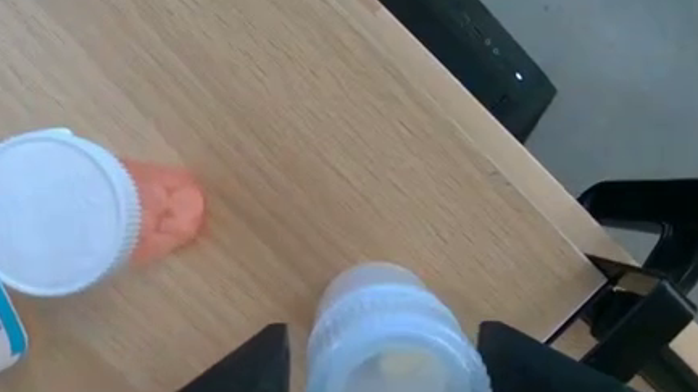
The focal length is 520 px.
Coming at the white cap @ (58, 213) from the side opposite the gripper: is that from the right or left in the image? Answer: left
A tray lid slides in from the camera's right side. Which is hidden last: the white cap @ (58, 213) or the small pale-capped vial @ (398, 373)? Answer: the white cap
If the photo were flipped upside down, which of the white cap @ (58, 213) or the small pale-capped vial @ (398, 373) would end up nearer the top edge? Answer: the small pale-capped vial
